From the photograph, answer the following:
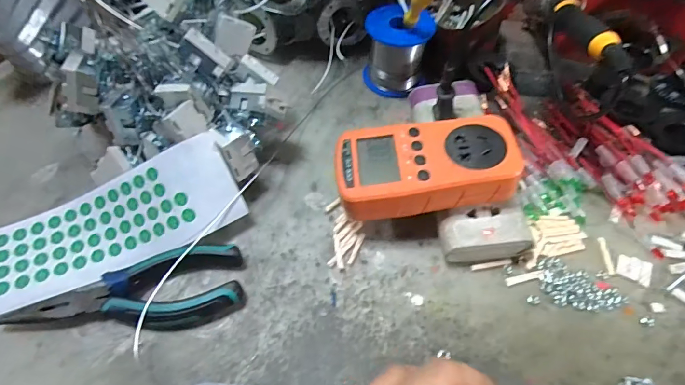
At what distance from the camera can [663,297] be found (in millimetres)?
272

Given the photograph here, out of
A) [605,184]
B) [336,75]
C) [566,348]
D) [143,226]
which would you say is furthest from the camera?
[336,75]

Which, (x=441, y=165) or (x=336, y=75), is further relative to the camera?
(x=336, y=75)

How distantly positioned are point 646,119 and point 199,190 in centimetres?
39.7

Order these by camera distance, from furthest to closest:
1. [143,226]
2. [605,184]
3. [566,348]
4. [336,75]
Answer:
[336,75] → [605,184] → [143,226] → [566,348]

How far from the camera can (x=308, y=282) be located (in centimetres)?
28.2

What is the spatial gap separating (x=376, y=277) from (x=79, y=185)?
279mm

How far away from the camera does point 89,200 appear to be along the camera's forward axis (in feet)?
0.986

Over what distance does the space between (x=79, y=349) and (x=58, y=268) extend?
0.226 ft

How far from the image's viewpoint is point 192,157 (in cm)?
28.0

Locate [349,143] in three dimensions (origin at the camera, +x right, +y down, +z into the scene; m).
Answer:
(0.005, -0.038, 0.291)

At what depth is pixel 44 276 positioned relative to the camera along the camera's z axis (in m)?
0.282

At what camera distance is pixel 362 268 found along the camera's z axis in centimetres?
28.8

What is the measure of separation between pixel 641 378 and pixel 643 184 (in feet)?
0.502

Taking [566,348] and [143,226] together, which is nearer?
[566,348]

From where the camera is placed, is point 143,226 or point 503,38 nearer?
point 143,226

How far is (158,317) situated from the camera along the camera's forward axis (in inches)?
10.08

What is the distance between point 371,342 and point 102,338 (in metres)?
0.180

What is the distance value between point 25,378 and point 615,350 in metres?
0.382

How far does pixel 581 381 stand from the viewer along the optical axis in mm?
243

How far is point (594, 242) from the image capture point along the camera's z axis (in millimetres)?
295

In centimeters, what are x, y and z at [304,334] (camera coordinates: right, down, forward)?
(-2.6, 9.6, 25.9)

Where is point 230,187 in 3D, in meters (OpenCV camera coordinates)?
(-0.085, -0.003, 0.291)
